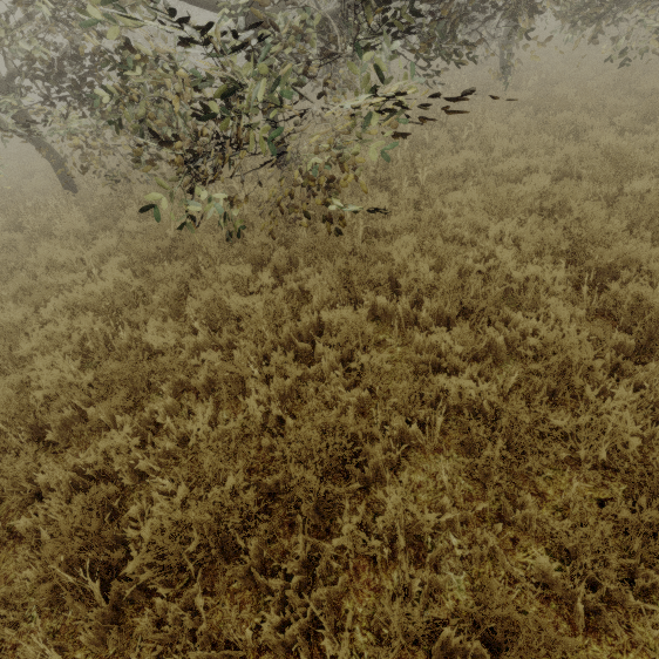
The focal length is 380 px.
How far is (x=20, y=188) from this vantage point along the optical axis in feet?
38.8

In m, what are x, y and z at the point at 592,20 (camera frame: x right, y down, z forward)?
(6.23, -7.33, 8.70)

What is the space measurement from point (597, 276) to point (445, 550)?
12.6 ft

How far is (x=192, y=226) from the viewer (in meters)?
4.14

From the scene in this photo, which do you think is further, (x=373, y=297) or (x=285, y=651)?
(x=373, y=297)

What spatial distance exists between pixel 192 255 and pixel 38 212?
5115 millimetres

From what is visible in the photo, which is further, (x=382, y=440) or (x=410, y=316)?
(x=410, y=316)

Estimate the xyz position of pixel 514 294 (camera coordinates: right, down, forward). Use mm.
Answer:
(2320, -443, 4723)

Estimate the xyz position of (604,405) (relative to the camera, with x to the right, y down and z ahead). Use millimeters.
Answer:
(2131, 581, 2945)

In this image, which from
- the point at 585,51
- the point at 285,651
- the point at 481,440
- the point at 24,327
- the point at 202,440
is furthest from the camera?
the point at 585,51

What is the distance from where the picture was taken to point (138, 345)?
16.4 ft

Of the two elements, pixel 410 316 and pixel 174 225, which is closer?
pixel 410 316

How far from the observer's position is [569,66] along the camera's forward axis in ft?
45.3

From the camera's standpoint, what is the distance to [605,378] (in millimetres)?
3578

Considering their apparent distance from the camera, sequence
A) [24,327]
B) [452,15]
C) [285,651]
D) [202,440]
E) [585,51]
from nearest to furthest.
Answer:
[285,651] < [202,440] < [24,327] < [452,15] < [585,51]

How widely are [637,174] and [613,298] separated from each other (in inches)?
149

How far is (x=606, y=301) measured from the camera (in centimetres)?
424

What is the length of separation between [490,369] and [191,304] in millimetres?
3757

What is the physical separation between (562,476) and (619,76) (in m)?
13.3

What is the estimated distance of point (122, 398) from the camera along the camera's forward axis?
4005 millimetres

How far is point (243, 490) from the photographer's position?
3.18 m

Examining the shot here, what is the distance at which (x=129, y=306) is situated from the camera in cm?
603

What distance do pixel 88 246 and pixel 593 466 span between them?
8726mm
